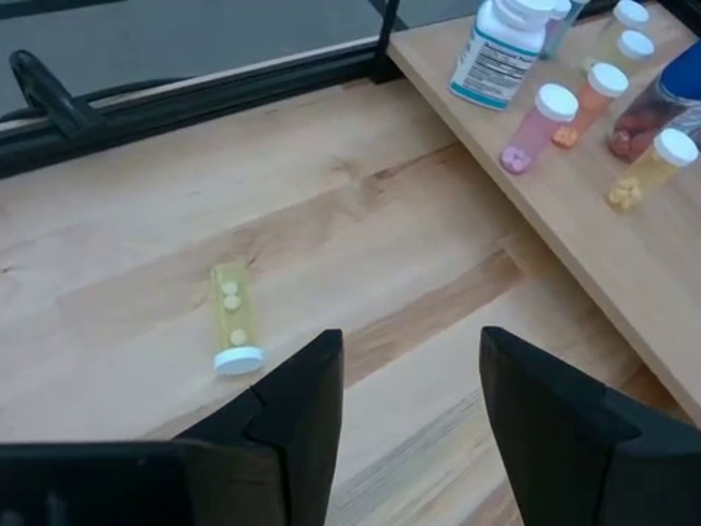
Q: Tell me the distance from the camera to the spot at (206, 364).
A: roughly 27.7 centimetres
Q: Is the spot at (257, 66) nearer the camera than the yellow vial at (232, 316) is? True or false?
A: false
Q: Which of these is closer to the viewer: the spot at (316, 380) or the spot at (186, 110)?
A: the spot at (316, 380)
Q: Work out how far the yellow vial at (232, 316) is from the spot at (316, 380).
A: roughly 22.4 centimetres
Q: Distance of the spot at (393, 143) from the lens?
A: roughly 38.9 centimetres
